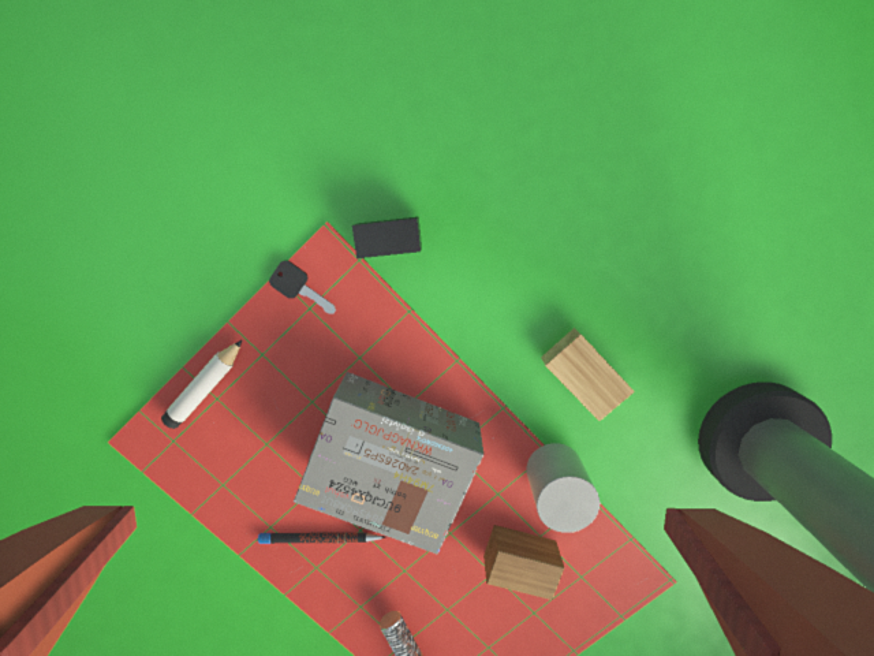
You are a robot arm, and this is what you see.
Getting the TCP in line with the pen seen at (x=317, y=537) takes 3.4 inches to the left and 8.5 inches down.
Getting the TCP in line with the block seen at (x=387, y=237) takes 0.9 inches to the left and 1.0 inches up.
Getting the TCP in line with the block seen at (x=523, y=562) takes 3.0 inches to the right and 8.5 inches down.
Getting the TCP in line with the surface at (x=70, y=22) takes 9.2 inches to the left and 6.5 inches up.
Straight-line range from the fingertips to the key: 12.6 inches.
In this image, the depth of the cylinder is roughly 15.4 inches.
